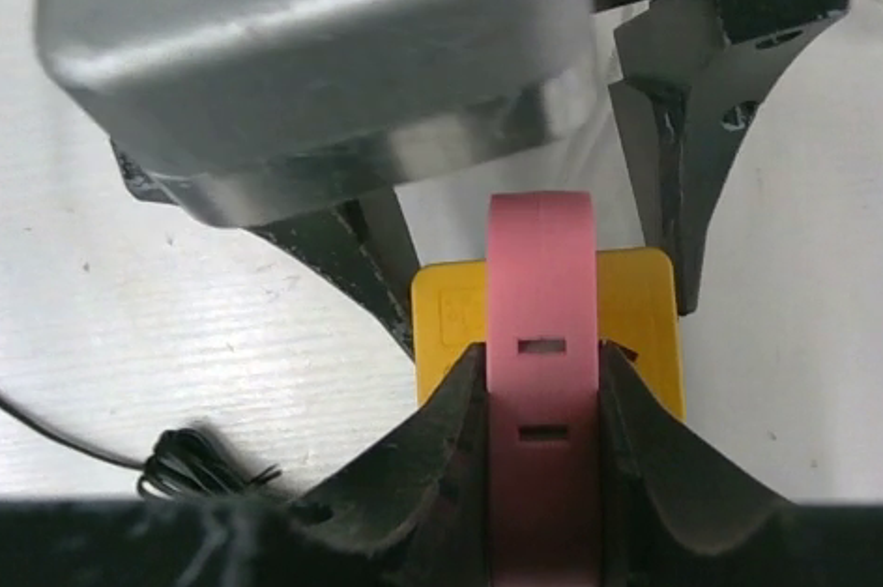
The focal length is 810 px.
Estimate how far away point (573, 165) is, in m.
0.263
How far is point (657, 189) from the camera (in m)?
0.199
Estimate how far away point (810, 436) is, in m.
0.261
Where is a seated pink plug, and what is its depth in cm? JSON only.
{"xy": [541, 277], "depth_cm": 11.5}
